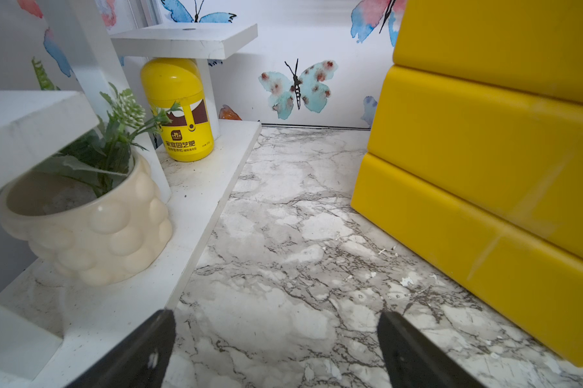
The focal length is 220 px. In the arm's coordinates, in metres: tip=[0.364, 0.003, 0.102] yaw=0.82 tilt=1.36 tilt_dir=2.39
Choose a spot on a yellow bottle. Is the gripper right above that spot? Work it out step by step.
Yellow bottle: at (169, 76)
Going straight down, the gripper lands at: (275, 382)
Gap right in the image ≈ -0.125 m
Gap up in the image ≈ 0.243 m
Image right, in the arm's axes = (cos(yaw), sin(yaw)) = (cos(0.82), sin(0.82)) = (0.682, 0.731)
Image up, in the arm's axes = (-sin(yaw), cos(yaw)) = (-0.731, 0.682)
Move = gap right * image right + gap up * image up = -0.125 * (0.682, 0.731) + 0.243 * (-0.731, 0.682) = (-0.263, 0.074) m
Target = tip + move = (0.364, 0.003) + (-0.263, 0.074) = (0.101, 0.077) m
Length of the move = sqrt((-0.263)^2 + 0.074^2) = 0.273 m
Lined up (within 0.02 m)? 0.273 >= 0.02, so no
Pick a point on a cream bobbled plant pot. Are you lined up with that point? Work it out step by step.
Cream bobbled plant pot: at (102, 240)
Going straight down, the gripper lands at: (275, 382)
Gap right in the image ≈ -0.133 m
Gap up in the image ≈ 0.069 m
Image right, in the arm's axes = (cos(yaw), sin(yaw)) = (cos(0.82), sin(0.82)) = (0.682, 0.731)
Image up, in the arm's axes = (-sin(yaw), cos(yaw)) = (-0.731, 0.682)
Move = gap right * image right + gap up * image up = -0.133 * (0.682, 0.731) + 0.069 * (-0.731, 0.682) = (-0.141, -0.050) m
Target = tip + move = (0.364, 0.003) + (-0.141, -0.050) = (0.223, -0.047) m
Length of the move = sqrt((-0.141)^2 + (-0.050)^2) = 0.150 m
Lined up (within 0.02 m)? 0.150 >= 0.02, so no
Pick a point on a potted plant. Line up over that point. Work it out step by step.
Potted plant: at (87, 210)
Going straight down, the gripper lands at: (275, 382)
Gap right in the image ≈ -0.131 m
Gap up in the image ≈ 0.070 m
Image right, in the arm's axes = (cos(yaw), sin(yaw)) = (cos(0.82), sin(0.82)) = (0.682, 0.731)
Image up, in the arm's axes = (-sin(yaw), cos(yaw)) = (-0.731, 0.682)
Move = gap right * image right + gap up * image up = -0.131 * (0.682, 0.731) + 0.070 * (-0.731, 0.682) = (-0.141, -0.048) m
Target = tip + move = (0.364, 0.003) + (-0.141, -0.048) = (0.223, -0.045) m
Length of the move = sqrt((-0.141)^2 + (-0.048)^2) = 0.149 m
Lined up to begin with (within 0.02 m)? 0.149 >= 0.02, so no
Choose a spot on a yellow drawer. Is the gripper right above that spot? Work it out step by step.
Yellow drawer: at (525, 276)
Going straight down, the gripper lands at: (275, 382)
Gap right in the image ≈ 0.176 m
Gap up in the image ≈ 0.044 m
Image right, in the arm's axes = (cos(yaw), sin(yaw)) = (cos(0.82), sin(0.82)) = (0.682, 0.731)
Image up, in the arm's axes = (-sin(yaw), cos(yaw)) = (-0.731, 0.682)
Move = gap right * image right + gap up * image up = 0.176 * (0.682, 0.731) + 0.044 * (-0.731, 0.682) = (0.088, 0.159) m
Target = tip + move = (0.364, 0.003) + (0.088, 0.159) = (0.452, 0.162) m
Length of the move = sqrt(0.088^2 + 0.159^2) = 0.182 m
Lined up (within 0.02 m)? 0.182 >= 0.02, so no
